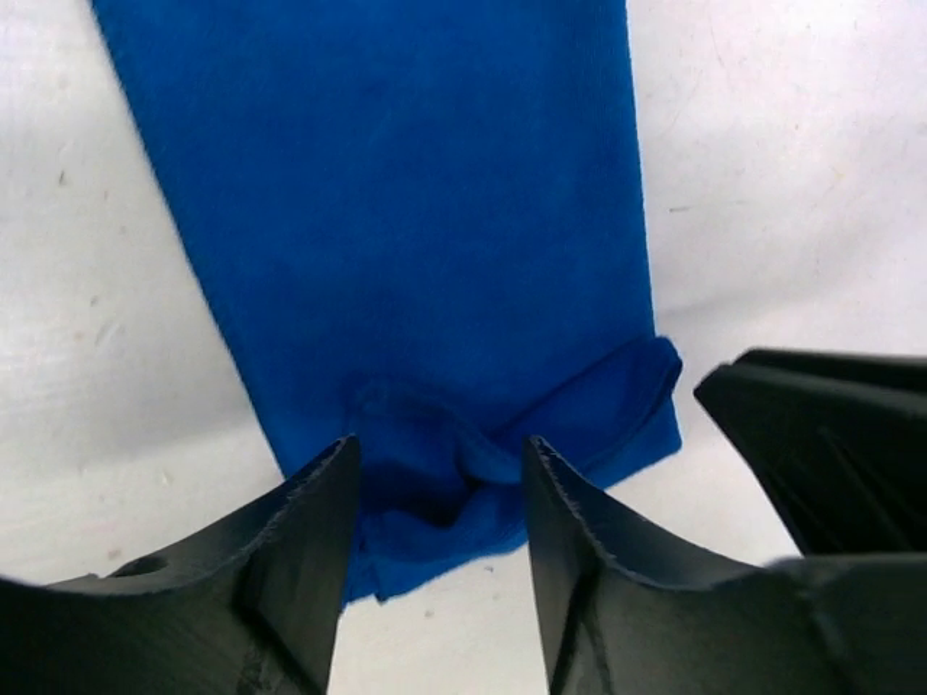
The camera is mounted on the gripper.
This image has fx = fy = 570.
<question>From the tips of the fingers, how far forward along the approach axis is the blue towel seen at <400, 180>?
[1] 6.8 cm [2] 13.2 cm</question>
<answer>[1] 6.8 cm</answer>
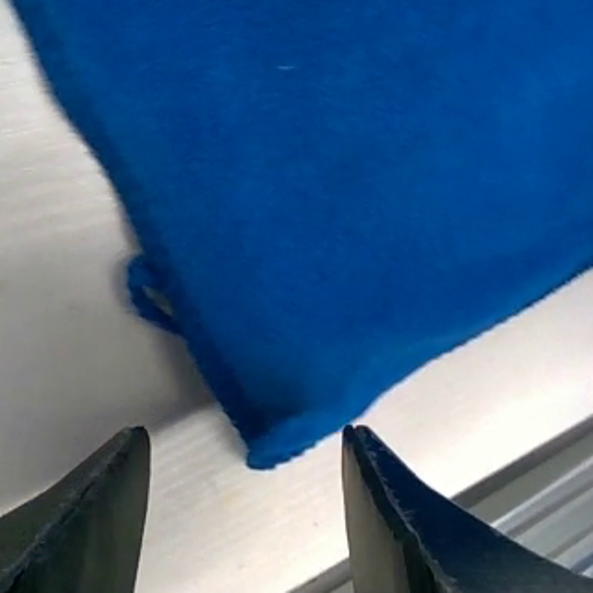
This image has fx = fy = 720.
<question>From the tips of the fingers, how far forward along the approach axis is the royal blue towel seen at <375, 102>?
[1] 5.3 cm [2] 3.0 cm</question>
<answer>[1] 5.3 cm</answer>
